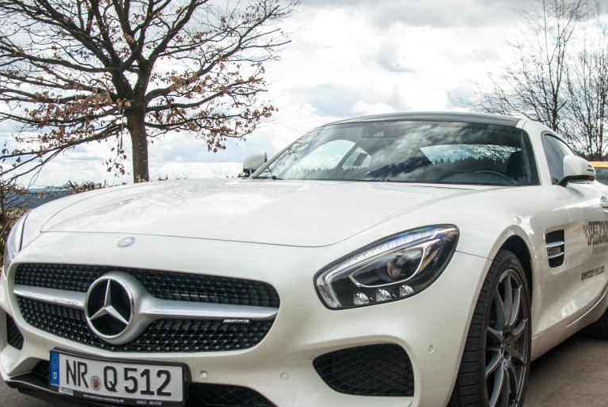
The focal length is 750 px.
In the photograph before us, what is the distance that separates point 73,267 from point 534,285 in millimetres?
1879

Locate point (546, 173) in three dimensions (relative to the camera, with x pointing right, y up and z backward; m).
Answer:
(1.33, 0.17, -4.02)

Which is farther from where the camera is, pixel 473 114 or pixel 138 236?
pixel 473 114

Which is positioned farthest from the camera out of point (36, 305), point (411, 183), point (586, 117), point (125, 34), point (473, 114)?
point (586, 117)

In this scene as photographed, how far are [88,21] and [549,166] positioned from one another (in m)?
11.9

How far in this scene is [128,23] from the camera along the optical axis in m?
14.5

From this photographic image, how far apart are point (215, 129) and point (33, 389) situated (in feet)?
41.1

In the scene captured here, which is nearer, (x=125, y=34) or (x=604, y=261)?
(x=604, y=261)

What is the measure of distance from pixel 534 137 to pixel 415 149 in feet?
2.48

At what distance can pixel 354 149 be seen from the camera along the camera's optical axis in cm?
414

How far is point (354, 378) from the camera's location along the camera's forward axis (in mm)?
2452

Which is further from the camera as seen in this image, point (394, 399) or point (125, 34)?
point (125, 34)

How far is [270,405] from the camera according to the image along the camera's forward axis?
8.05ft

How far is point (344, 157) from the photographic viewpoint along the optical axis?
4.08 m

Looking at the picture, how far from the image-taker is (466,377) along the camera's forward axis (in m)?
2.59

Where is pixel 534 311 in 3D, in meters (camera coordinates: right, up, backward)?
(1.02, -0.47, -3.22)

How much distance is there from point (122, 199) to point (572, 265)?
2257mm

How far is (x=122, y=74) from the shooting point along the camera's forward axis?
14.6m

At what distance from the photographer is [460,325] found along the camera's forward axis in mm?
2493

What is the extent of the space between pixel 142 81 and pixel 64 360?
1266 centimetres

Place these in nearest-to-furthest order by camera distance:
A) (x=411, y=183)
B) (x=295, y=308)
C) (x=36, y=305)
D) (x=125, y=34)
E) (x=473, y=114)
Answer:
(x=295, y=308) → (x=36, y=305) → (x=411, y=183) → (x=473, y=114) → (x=125, y=34)

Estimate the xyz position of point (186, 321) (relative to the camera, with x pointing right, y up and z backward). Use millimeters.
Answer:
(-388, -396, -2531)

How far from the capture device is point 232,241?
2.60 m
